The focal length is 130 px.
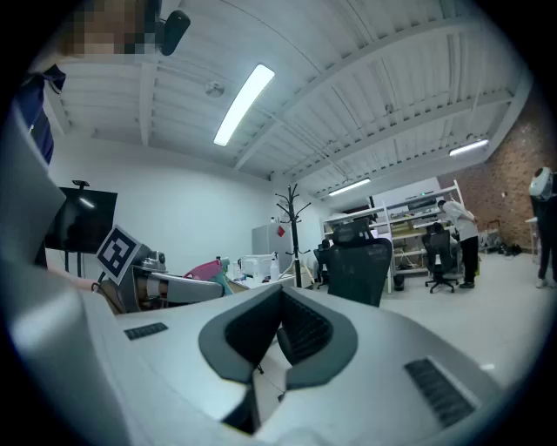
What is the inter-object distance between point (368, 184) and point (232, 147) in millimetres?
3618

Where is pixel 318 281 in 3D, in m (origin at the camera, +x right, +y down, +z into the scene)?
(0.971, 1.574, 3.105)

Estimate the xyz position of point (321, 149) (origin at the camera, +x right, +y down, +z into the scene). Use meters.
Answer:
(0.776, -1.323, 2.222)

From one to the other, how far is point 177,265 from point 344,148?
338.4cm

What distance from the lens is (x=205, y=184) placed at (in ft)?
6.544

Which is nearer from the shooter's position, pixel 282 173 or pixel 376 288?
pixel 376 288

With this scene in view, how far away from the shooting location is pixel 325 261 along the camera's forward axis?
2697mm

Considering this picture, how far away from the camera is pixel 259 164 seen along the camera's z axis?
2609 mm

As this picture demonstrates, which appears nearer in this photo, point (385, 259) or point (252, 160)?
point (385, 259)

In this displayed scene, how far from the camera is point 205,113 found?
1340 millimetres

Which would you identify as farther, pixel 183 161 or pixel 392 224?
pixel 392 224

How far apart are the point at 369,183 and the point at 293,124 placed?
9.526ft

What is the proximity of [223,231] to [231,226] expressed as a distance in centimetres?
16.7

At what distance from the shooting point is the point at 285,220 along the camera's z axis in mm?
2725

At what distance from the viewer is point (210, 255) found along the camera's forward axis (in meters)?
1.840

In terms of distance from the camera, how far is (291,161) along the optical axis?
260.1cm

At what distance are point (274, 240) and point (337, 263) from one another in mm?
1279

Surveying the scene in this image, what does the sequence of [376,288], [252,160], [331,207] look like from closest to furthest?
[376,288], [252,160], [331,207]

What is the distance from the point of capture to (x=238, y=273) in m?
1.512

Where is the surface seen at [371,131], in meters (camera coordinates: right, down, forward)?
(1.516, -1.483, 1.674)

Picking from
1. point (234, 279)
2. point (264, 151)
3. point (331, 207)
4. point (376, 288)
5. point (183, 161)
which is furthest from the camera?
point (331, 207)

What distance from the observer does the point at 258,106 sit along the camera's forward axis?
4.012 ft

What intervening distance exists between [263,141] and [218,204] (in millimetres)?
1246
